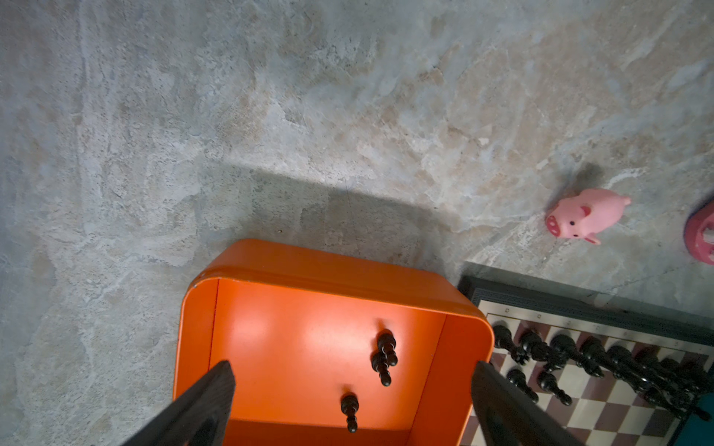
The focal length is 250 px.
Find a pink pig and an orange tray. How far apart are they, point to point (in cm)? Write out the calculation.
Pink pig: pixel (588, 212), depth ≈ 18.2 cm
Orange tray: pixel (286, 310), depth ≈ 19.5 cm
Difference across the image ≈ 23.3 cm
Depth difference = 19.5 − 18.2 = 1.3 cm
Straight-line distance = √(difference across the image² + depth difference²) = √(23.3² + 1.3²) = 23.3 cm
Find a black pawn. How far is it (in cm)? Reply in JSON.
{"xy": [546, 380], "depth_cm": 21.9}
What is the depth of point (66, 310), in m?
0.179
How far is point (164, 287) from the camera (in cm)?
18.3
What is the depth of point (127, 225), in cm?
17.1
